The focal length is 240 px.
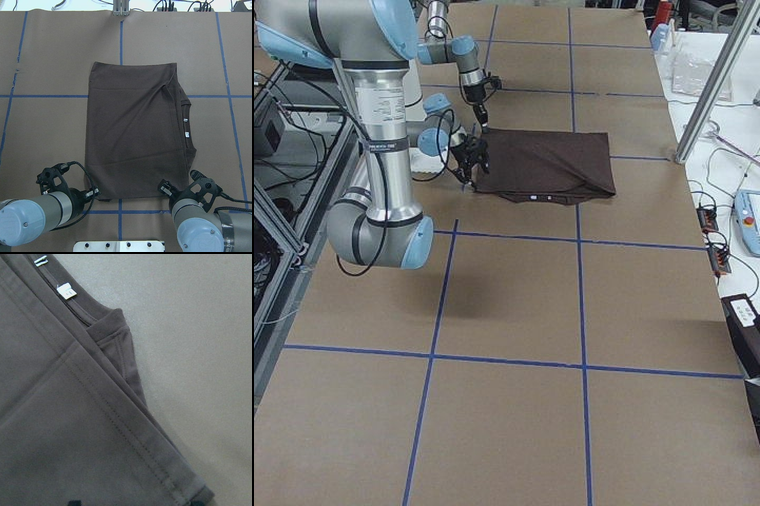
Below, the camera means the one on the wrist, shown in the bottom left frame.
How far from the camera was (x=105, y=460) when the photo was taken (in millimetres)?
172

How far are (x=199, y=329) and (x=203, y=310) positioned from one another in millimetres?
18

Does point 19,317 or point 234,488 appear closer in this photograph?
point 234,488

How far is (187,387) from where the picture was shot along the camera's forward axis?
184 millimetres

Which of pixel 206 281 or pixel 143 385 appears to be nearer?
pixel 143 385

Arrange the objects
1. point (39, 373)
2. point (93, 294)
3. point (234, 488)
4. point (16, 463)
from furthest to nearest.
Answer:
point (93, 294) → point (39, 373) → point (16, 463) → point (234, 488)

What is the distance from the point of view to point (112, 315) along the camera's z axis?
0.209 metres

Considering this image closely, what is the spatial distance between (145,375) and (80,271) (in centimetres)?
13.1

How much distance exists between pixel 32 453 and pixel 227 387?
15.3 centimetres

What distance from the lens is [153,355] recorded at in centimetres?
19.7

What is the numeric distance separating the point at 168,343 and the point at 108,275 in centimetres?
9.5

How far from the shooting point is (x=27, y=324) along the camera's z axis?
22.5 centimetres

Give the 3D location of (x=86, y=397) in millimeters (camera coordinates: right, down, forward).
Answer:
(-31, 14, 190)

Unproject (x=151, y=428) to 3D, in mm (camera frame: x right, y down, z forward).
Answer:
(18, 34, 172)

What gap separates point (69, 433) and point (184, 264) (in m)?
0.180

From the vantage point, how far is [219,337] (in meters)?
0.194

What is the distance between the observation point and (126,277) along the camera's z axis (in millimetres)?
229

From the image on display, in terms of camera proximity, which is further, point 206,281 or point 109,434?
point 206,281

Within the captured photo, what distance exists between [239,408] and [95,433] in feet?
0.339

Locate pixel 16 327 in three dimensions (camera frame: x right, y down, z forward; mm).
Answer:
(-104, -50, 226)

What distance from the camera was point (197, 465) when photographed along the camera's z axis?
16.5 cm

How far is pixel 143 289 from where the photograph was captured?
0.727ft

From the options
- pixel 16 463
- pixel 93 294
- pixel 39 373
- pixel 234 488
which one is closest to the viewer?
pixel 234 488
